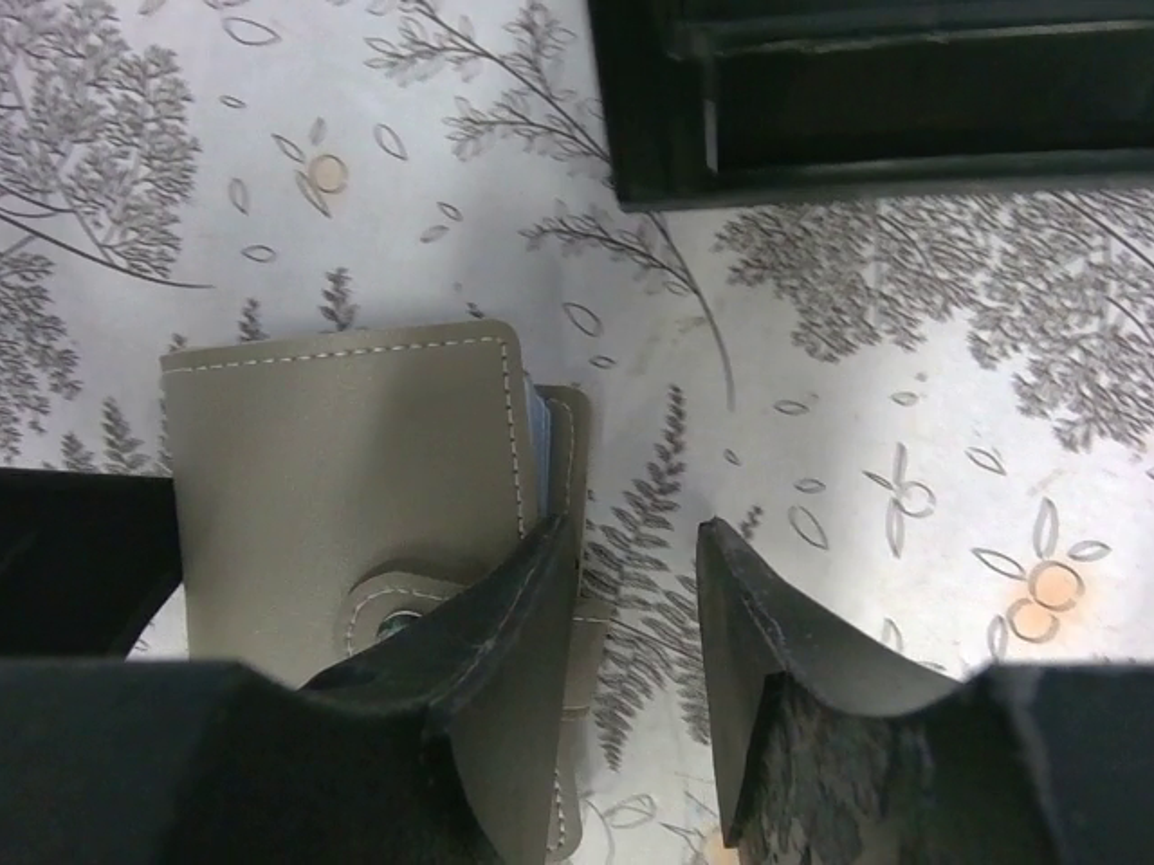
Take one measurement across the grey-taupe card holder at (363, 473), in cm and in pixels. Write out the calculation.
Physical size ≈ 7.5 cm
Edge pixels: (179, 523), (584, 483)
Apparent size = sqrt((584 - 179)^2 + (523 - 483)^2) = 407 px
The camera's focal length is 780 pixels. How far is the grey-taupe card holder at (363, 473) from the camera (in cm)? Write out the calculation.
Distance from the camera = focal length * physical size / apparent size = 780 * 7.5 / 407 = 14.4 cm
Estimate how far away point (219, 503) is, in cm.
13.9
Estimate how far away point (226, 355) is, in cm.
13.5
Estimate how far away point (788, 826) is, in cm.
6.1
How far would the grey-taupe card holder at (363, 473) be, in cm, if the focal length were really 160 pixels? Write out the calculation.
Distance from the camera = focal length * physical size / apparent size = 160 * 7.5 / 407 = 2.9 cm
